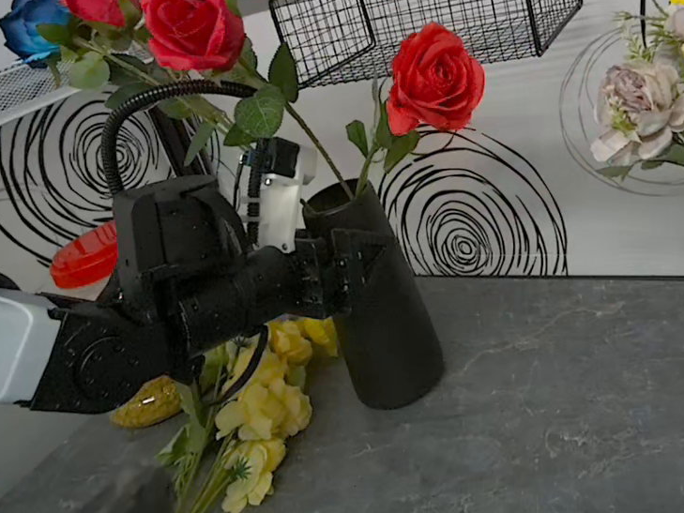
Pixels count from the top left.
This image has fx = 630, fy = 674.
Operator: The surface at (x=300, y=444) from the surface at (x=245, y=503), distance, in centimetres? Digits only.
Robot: 7.1
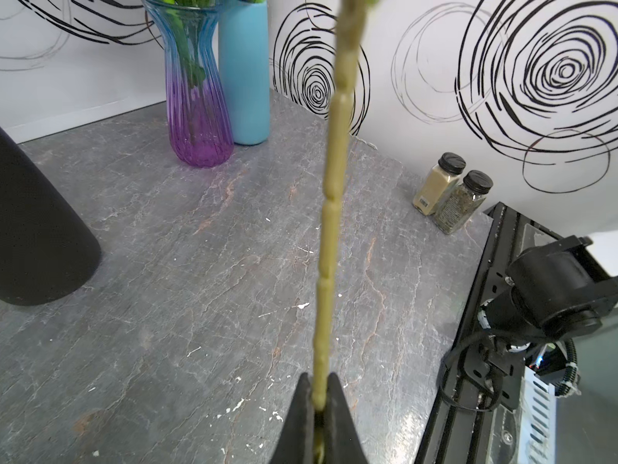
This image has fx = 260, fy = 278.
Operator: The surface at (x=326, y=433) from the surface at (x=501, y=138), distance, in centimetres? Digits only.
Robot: 62.2
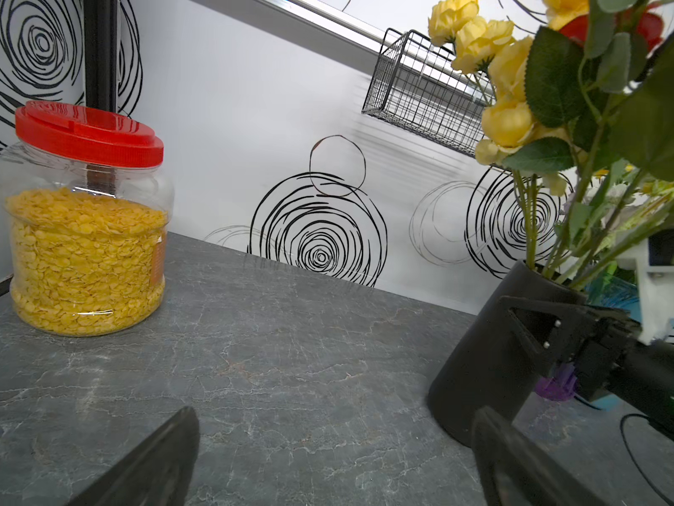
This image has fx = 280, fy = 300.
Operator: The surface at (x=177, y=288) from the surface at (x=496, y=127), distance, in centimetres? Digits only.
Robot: 43.8
